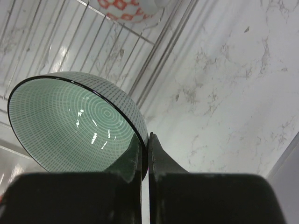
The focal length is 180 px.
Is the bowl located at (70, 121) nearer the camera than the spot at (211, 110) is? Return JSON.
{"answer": true}
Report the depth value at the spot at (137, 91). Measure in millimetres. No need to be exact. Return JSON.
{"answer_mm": 337}
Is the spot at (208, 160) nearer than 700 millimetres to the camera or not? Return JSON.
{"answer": true}
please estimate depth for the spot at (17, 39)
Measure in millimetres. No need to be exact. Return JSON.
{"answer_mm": 297}
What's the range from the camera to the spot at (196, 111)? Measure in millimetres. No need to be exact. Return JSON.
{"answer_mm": 357}
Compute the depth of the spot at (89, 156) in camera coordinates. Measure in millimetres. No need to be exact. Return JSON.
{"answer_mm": 178}
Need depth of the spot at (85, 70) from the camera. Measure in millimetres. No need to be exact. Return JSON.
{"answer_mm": 319}
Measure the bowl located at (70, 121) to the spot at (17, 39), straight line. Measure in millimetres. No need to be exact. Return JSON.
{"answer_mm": 227}
